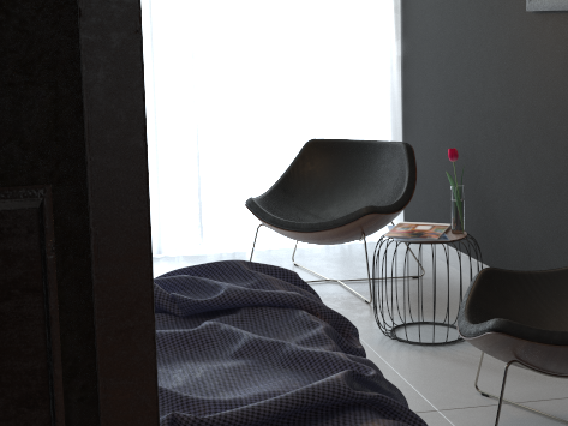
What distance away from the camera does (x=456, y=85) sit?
5525mm

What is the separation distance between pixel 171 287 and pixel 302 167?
2699 millimetres

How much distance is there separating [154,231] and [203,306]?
3.26 meters

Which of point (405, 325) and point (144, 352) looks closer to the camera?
point (144, 352)

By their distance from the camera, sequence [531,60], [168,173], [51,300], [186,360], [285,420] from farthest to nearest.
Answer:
[168,173]
[531,60]
[186,360]
[285,420]
[51,300]

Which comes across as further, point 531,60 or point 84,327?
point 531,60

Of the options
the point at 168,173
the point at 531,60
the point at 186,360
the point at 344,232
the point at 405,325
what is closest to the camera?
the point at 186,360

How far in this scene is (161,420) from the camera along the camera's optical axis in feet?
6.91

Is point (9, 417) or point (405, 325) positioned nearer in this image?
point (9, 417)

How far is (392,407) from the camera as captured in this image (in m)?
2.34

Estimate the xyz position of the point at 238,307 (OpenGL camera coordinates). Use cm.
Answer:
(-13, -26, -291)

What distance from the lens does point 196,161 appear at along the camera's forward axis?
6.07 meters

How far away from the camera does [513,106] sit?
493 centimetres

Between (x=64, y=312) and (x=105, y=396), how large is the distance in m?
0.05

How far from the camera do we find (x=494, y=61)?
5.08 metres

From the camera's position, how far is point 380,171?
5579mm

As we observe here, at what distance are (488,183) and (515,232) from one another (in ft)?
1.15

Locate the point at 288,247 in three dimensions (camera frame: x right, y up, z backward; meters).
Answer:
(0.02, -0.20, -6.27)

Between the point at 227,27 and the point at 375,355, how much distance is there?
241cm

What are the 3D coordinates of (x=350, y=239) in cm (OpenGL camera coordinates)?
(31, -12, -514)

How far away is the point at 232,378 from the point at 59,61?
198 cm

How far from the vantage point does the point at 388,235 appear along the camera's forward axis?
4.40m

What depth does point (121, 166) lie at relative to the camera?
1.93ft
